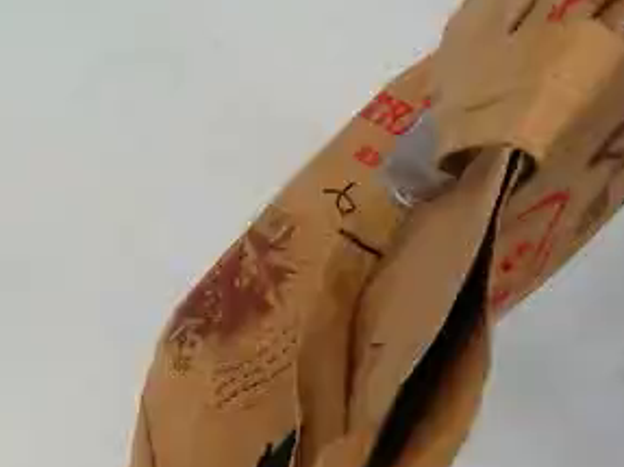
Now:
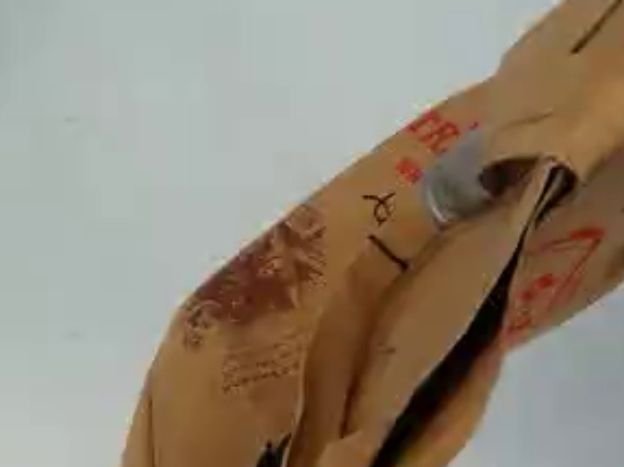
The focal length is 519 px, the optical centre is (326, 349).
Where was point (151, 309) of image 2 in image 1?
[37, 317]
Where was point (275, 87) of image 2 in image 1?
[167, 46]
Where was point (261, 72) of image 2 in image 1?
[150, 28]
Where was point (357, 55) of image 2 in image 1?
[265, 7]
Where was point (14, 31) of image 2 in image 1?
out of view
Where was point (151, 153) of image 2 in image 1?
[20, 128]
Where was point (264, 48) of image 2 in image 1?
out of view
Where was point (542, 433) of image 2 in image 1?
[492, 437]
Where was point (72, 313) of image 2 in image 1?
out of view
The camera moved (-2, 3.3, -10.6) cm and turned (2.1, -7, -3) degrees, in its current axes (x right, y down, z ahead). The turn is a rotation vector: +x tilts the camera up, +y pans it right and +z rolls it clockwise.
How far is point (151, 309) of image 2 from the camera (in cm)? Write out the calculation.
Same point in image 1: (37, 317)
Lens distortion: small
With the camera's turn undone = (37, 317) rotated by (-2.1, 7, 3) degrees = (117, 325)
Parallax in x = 117 - 151 = -34 px
Pixels from centre = 117 - 326 = -209 px
Depth = (focal length × move right - pixels from centre × move ahead) / parallax = (519 × (-2) - (-209) × (-10.6)) / (-34) = (-1038 - 2215.4) / (-34) = -3253.4 / (-34) = 95.7 cm
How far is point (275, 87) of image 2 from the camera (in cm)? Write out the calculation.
Same point in image 1: (167, 46)
Lens distortion: small
With the camera's turn undone = (167, 46) rotated by (-2.1, 7, 3) degrees = (251, 73)
Parallax in x = 251 - 275 = -24 px
Pixels from centre = 251 - 326 = -75 px
Depth = (focal length × move right - pixels from centre × move ahead) / parallax = (519 × (-2) - (-75) × (-10.6)) / (-24) = (-1038 - 795) / (-24) = -1833 / (-24) = 76.4 cm
